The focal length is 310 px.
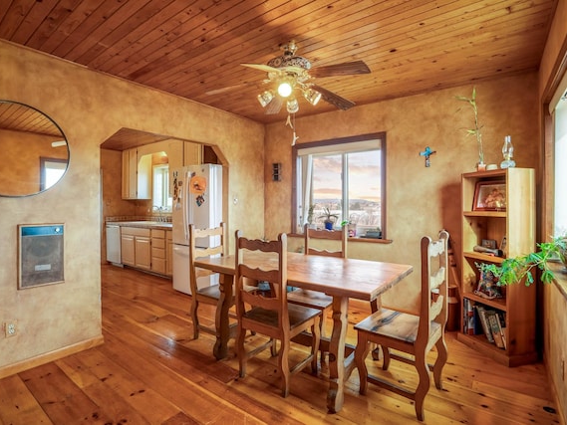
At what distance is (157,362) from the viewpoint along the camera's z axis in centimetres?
246

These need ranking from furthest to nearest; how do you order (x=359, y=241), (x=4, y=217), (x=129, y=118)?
(x=359, y=241)
(x=129, y=118)
(x=4, y=217)

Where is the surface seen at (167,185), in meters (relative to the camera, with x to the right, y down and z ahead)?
(-2.35, -0.55, 6.37)

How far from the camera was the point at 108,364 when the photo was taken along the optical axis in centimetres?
244

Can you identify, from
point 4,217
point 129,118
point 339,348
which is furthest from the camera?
point 129,118

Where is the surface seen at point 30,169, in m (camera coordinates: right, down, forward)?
(-1.95, -0.33, 2.43)

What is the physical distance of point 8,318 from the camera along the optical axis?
233 cm

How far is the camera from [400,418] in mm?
1795

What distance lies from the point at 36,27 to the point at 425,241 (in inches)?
111

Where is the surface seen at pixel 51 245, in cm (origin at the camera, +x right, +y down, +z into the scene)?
(-187, 27, 254)

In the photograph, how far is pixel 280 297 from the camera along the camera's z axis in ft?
6.36

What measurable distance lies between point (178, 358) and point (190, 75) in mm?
2470

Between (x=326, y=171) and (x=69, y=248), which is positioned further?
(x=326, y=171)

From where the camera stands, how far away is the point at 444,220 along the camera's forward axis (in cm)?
324

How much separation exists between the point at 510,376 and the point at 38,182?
3.82 metres

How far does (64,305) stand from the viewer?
2611mm

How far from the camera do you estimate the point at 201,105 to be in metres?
3.70

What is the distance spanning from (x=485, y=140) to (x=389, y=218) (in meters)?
1.21

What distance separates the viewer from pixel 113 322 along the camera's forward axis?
326cm

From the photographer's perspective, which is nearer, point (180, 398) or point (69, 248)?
point (180, 398)

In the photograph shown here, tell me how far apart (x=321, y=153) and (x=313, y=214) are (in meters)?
0.82

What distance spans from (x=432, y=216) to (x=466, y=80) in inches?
53.6

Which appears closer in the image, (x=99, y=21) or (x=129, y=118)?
(x=99, y=21)
